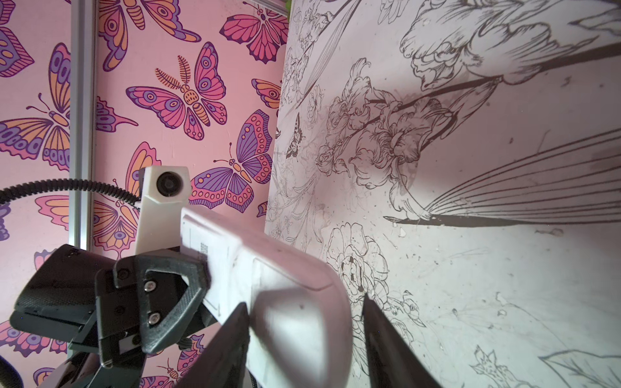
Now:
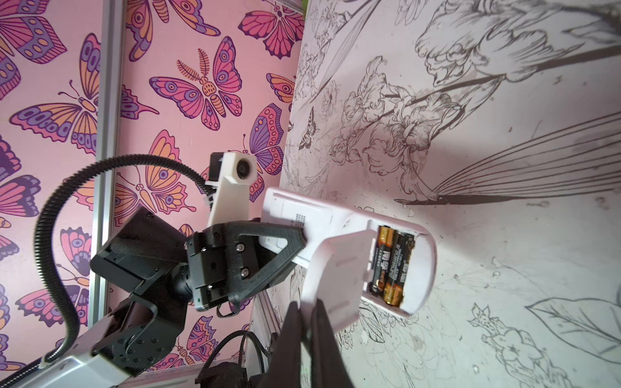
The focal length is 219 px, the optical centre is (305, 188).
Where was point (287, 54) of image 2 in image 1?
[273, 59]
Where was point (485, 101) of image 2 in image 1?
[481, 107]
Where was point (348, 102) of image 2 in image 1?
[333, 108]
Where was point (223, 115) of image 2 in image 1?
[207, 124]
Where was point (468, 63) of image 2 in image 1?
[459, 63]
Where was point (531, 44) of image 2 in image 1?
[532, 39]
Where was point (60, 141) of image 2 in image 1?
[31, 158]
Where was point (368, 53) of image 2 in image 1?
[352, 55]
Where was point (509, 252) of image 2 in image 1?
[517, 288]
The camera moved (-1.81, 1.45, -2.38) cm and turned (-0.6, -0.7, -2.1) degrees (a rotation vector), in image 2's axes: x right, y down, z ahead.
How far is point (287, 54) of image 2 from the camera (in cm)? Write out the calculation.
In image 1: (273, 59)
Lens distortion: small, but non-square pixels can throw off triangulation
Estimated depth ≈ 60.2 cm
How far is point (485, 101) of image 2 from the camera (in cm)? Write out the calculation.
In image 1: (481, 107)
Lens distortion: small
Without the rotation = (481, 107) rotated by (0.6, 0.7, 2.1) degrees = (489, 110)
Disparity in y = 110 - 101 = 9 px, too small to triangulate
Estimated depth ≈ 16.0 cm
